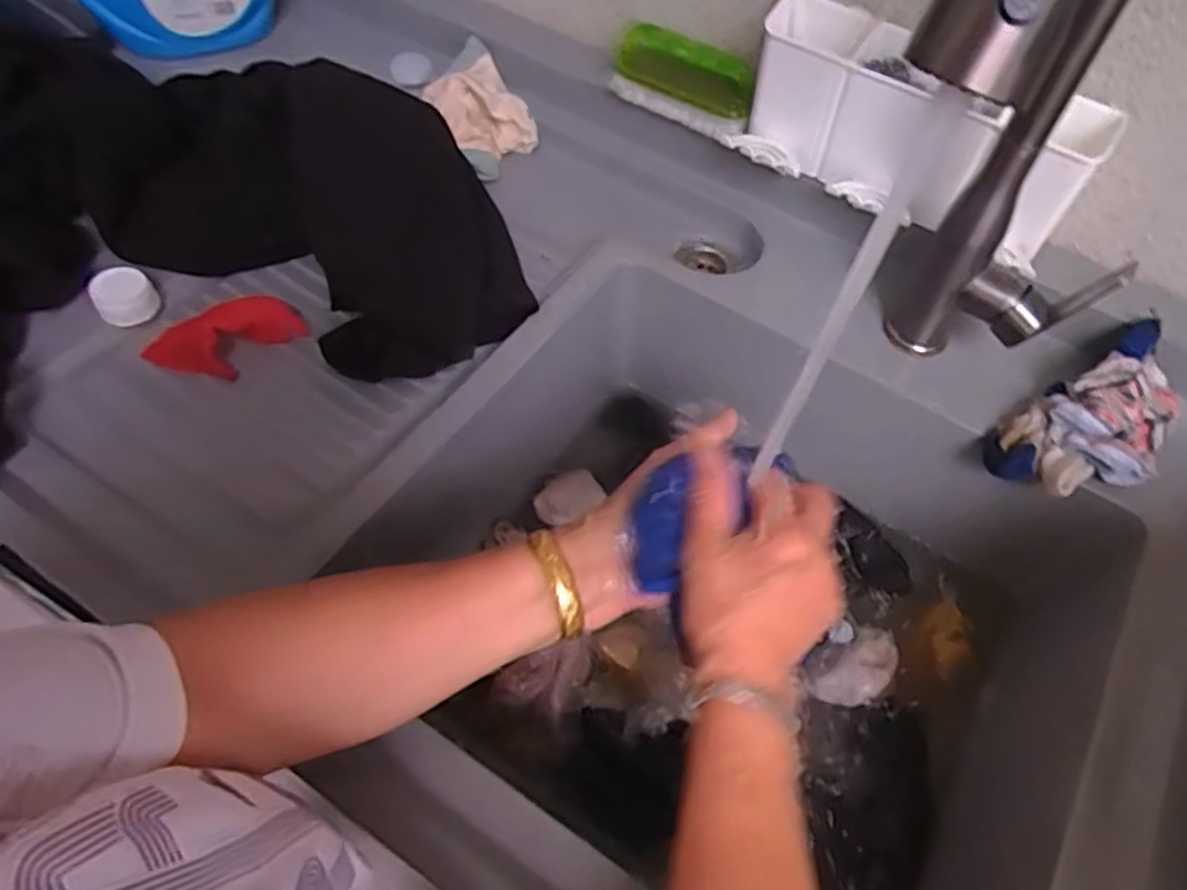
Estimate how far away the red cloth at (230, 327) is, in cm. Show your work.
Opposite edges: (166, 370), (294, 307)
True span ≈ 10.6 cm
Span in the image = √((294 − 166)² + (370 − 307)²) = 143 px
Focal length ≈ 760 px
Distance = focal length × true span ÷ span in the image = 760 × 10.6 ÷ 143 = 56.3 cm
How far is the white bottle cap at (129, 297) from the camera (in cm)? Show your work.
Opposite edges: (89, 297), (161, 297)
True span ≈ 5.5 cm
Span in the image = 161 − 89 = 72 px
Distance = focal length × true span ÷ span in the image = 760 × 5.5 ÷ 72 = 58.1 cm
